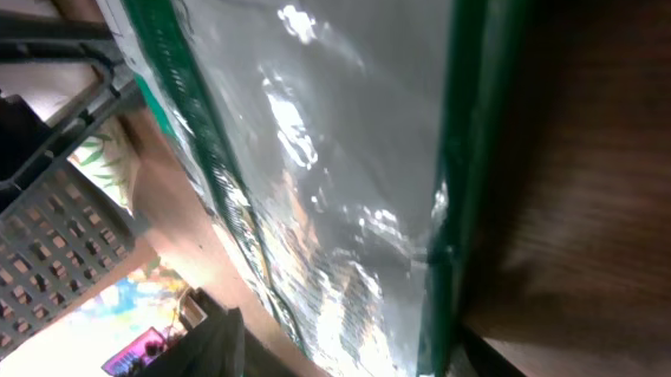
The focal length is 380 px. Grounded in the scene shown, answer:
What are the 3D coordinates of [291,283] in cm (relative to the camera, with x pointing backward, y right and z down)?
(-10.9, -1.3, 2.7)

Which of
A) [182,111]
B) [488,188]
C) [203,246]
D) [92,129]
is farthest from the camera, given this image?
[203,246]

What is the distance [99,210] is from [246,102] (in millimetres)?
538

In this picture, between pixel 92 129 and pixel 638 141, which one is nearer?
pixel 638 141

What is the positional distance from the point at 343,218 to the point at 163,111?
0.172 feet

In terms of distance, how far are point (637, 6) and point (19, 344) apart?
639 millimetres

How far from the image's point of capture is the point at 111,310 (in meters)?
2.539

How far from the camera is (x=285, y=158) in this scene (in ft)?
0.243

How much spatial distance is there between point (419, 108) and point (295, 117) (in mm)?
23

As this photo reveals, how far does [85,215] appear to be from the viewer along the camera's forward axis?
50.3cm

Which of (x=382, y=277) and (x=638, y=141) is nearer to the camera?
(x=638, y=141)

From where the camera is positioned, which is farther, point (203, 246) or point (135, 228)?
point (135, 228)

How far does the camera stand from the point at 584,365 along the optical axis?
0.073 metres

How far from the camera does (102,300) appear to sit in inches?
100.23

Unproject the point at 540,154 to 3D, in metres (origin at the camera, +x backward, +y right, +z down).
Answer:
(-0.055, 0.029, -0.005)

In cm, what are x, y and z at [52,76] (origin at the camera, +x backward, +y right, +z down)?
(-13.0, -9.7, -3.8)

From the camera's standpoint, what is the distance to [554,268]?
6.4 centimetres

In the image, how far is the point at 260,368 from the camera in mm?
419

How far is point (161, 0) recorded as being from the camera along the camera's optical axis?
6.9 centimetres

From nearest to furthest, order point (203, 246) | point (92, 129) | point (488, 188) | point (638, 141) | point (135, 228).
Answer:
point (638, 141)
point (488, 188)
point (92, 129)
point (203, 246)
point (135, 228)

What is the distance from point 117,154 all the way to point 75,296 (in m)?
0.392

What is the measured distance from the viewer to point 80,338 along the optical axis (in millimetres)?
2419

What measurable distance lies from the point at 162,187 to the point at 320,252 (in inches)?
9.29
